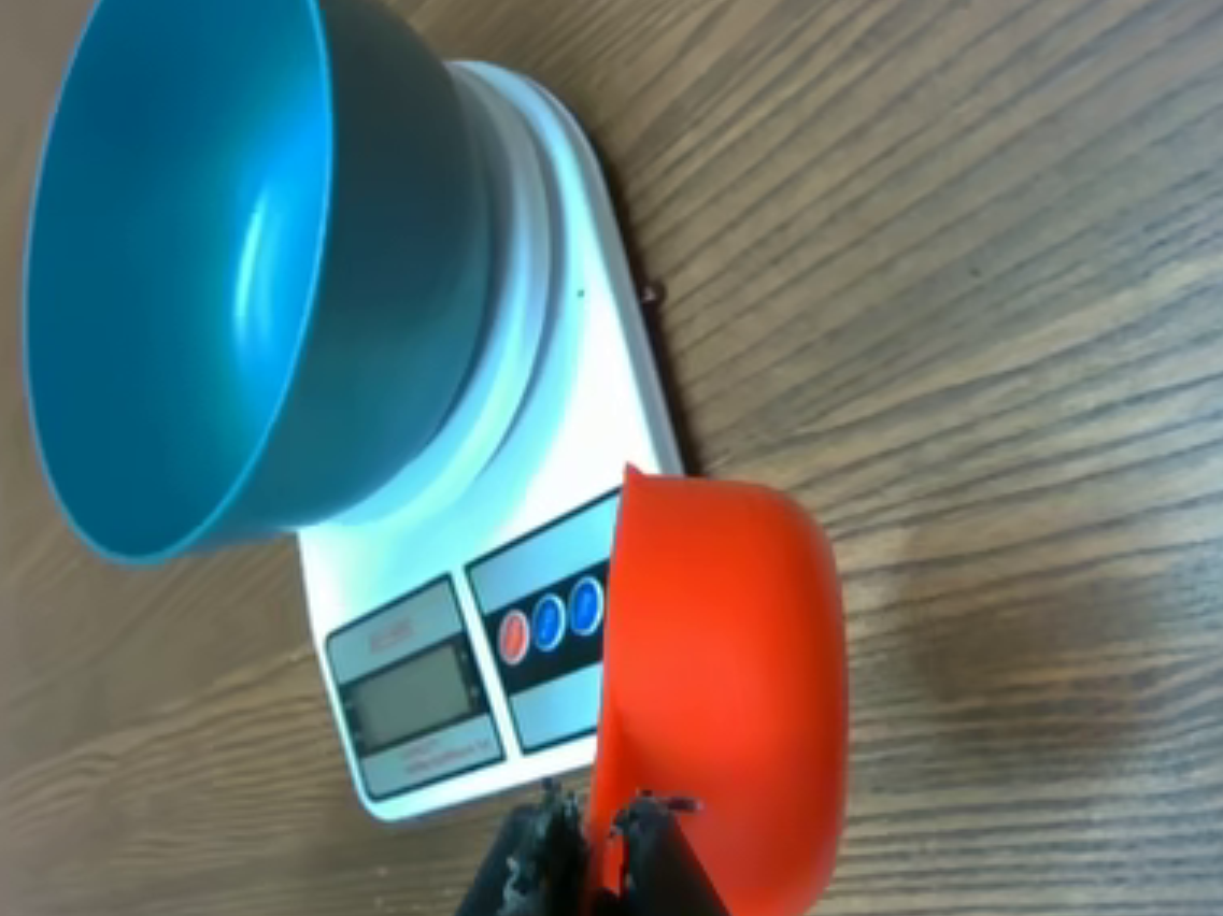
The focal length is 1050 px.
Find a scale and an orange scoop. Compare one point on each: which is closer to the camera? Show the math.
Scale: at (453, 569), depth ~ 30.1 cm
Orange scoop: at (727, 604), depth ~ 12.4 cm
Depths: 12.4 < 30.1
Answer: orange scoop
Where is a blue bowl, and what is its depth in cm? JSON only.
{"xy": [259, 259], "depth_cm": 33.9}
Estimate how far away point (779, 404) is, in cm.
26.0
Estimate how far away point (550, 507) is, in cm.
27.8
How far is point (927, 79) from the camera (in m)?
0.24
